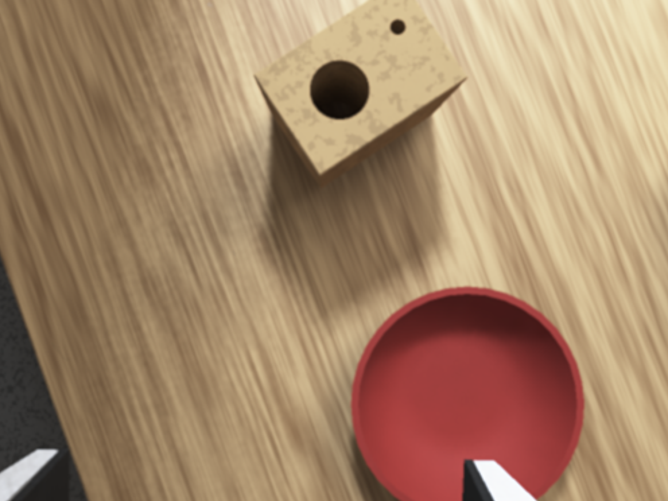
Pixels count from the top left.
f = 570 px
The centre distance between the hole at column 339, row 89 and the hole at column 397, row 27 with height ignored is 0.029m.
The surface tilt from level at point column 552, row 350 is 59 degrees.
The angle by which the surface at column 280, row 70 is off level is 0 degrees.
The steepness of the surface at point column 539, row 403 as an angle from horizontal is 43 degrees.
